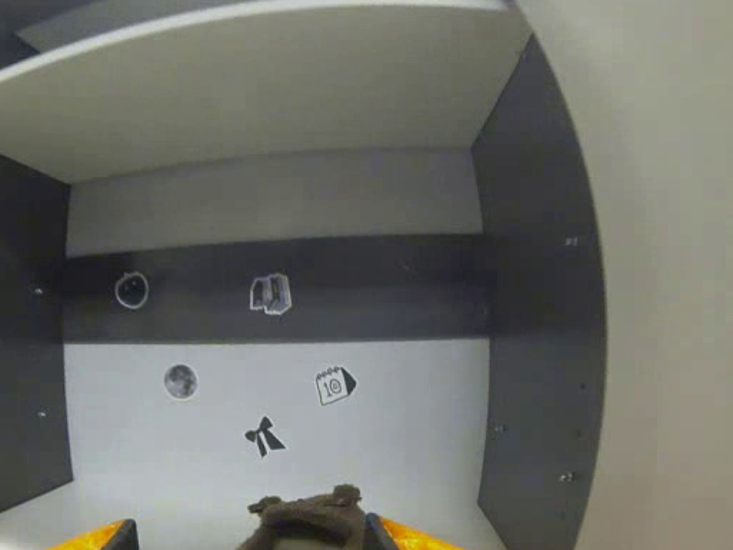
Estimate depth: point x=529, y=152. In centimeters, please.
33.2 centimetres
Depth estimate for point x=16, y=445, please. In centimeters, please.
35.7 centimetres
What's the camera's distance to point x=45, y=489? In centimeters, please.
38.7 centimetres
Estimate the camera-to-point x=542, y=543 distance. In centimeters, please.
26.0 centimetres
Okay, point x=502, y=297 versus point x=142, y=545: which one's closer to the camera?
point x=142, y=545
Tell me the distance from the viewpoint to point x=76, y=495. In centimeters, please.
41.2 centimetres
